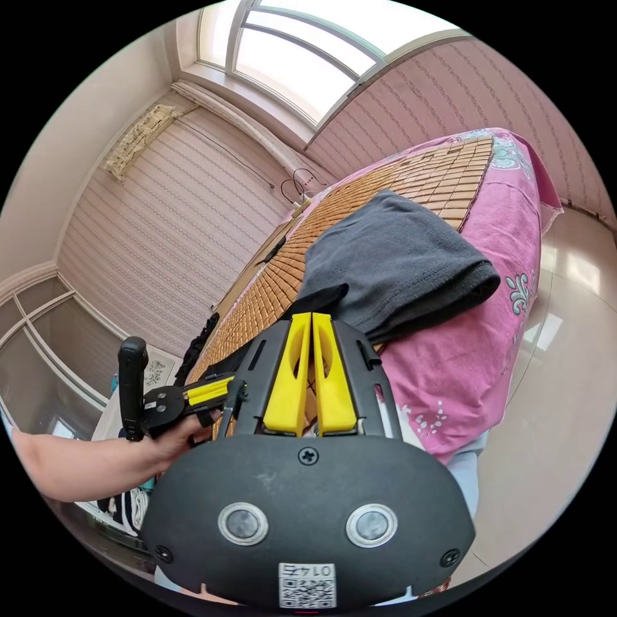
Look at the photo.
Q: Can you tell how far the point at (199, 324) is from the camera, in m? Round it.
A: 1.8 meters
Q: Depth reading at the point at (317, 178), in m? Round it.
A: 1.2 meters
Q: Estimate the true distance between the point at (199, 324) and the point at (184, 317). I need it in m. Round it.
A: 0.2 meters
Q: The point at (184, 324) — depth, in m? Round it.
A: 1.7 meters
Q: Depth reading at the point at (184, 317), in m? Round it.
A: 1.7 meters
